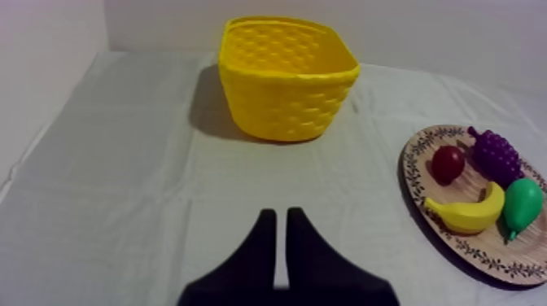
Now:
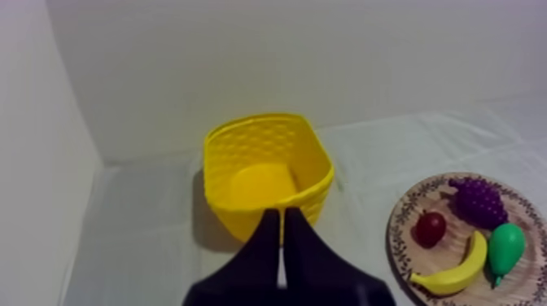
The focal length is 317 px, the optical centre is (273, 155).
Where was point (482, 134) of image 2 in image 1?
[499, 111]
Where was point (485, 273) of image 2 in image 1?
[498, 227]
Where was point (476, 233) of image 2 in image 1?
[493, 183]
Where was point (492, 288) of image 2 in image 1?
[505, 243]
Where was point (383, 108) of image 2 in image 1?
[407, 59]
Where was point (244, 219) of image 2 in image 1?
[256, 90]
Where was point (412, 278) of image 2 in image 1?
[426, 204]
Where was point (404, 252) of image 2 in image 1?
[417, 180]
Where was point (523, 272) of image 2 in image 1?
[535, 238]
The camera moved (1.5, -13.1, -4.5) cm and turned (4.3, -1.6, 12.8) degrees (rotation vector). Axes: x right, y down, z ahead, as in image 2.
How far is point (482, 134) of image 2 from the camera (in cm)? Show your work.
Match in image 1: (499, 111)
Lens distortion: too large to triangulate
Depth by eye: about 65.6 cm
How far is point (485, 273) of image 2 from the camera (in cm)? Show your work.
Match in image 1: (498, 227)
Lens distortion: too large to triangulate
Depth by eye: about 38.2 cm
